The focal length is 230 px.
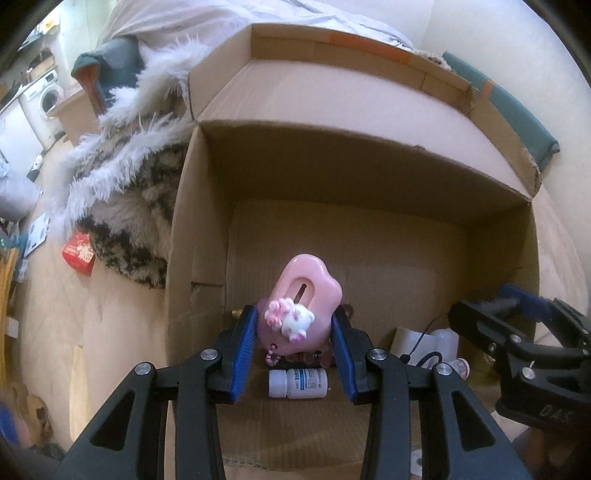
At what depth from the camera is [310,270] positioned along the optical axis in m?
0.103

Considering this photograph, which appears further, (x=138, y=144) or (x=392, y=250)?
(x=392, y=250)

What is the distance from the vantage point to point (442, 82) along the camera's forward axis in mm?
183

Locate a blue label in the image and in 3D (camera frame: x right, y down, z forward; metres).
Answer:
(298, 383), at (0.004, 0.104, 0.158)

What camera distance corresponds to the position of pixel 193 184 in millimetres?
103

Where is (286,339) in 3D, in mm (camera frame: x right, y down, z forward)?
(-3, 42, 104)

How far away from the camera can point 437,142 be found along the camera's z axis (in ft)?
0.381

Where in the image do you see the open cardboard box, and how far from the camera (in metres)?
(369,177), 0.148 metres

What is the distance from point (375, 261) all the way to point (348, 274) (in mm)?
30

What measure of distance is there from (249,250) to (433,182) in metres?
0.159

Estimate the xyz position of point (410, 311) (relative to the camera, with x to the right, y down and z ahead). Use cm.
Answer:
(11.5, 5.9, 19.8)

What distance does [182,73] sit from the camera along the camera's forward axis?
0.124 m

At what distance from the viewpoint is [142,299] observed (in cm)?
19.5

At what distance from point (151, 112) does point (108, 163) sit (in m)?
0.066

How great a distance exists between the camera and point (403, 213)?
21.1 cm

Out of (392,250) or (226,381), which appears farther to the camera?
(392,250)

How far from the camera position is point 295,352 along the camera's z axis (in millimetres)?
109

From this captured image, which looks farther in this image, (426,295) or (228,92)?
(426,295)

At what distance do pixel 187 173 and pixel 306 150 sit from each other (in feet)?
0.220
